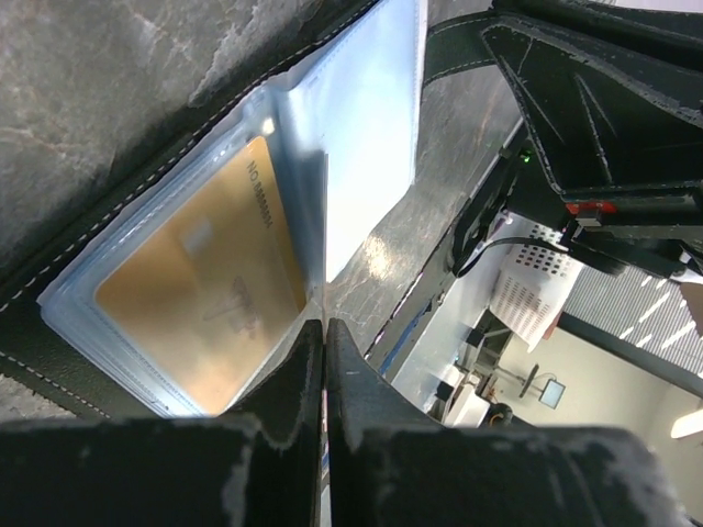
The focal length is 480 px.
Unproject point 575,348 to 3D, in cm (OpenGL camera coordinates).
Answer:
(218.6, -83.6, -473.5)

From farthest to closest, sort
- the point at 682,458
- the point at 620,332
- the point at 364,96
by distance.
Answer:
1. the point at 620,332
2. the point at 682,458
3. the point at 364,96

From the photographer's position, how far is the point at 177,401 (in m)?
0.13

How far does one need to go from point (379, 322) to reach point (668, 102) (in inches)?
8.18

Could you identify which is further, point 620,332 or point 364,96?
point 620,332

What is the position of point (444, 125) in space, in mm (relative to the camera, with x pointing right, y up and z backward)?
(49, 73, -253)

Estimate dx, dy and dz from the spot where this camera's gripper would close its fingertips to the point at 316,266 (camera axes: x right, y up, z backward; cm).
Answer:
(-0.4, 1.8, -2.4)

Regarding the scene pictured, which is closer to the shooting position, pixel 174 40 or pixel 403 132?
pixel 174 40

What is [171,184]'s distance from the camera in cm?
9.8

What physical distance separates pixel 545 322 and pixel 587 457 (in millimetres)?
810

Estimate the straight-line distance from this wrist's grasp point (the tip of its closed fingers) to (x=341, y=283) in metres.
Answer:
0.08

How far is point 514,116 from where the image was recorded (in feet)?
1.28

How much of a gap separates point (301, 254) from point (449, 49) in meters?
0.11

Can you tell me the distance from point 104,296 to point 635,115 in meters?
0.18

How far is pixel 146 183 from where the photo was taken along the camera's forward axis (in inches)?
3.73

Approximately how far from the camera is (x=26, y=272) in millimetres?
82

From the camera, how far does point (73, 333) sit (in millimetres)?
91

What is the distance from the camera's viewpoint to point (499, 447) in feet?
0.11

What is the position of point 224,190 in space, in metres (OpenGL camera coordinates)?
(-0.030, 0.017, -0.110)

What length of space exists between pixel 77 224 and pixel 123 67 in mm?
31

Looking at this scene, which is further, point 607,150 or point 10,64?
point 607,150

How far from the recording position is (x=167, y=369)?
12.3 cm

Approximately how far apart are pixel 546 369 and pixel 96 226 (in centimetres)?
596.5

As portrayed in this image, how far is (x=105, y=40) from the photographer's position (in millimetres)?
81

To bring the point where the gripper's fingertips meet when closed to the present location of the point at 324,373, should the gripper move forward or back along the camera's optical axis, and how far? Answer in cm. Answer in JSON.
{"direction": "back", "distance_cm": 5.0}

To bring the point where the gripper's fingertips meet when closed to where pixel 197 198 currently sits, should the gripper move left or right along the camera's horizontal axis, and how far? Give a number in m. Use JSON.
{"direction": "left", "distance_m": 0.026}

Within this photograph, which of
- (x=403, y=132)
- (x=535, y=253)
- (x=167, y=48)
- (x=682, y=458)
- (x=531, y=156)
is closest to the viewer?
(x=167, y=48)
